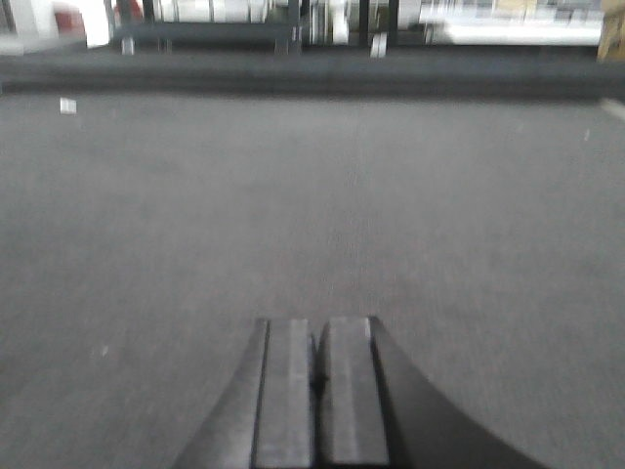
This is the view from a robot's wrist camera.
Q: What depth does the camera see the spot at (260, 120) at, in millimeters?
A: I'd say 811mm.
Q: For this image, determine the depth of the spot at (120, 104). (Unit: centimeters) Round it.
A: About 90cm from the camera.
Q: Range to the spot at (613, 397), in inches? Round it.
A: Its depth is about 12in.
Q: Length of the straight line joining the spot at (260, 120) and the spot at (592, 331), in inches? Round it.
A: Roughly 23in in a straight line.
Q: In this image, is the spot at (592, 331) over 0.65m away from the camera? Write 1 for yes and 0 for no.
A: 0
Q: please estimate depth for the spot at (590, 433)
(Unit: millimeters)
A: It's roughly 273mm from the lens.
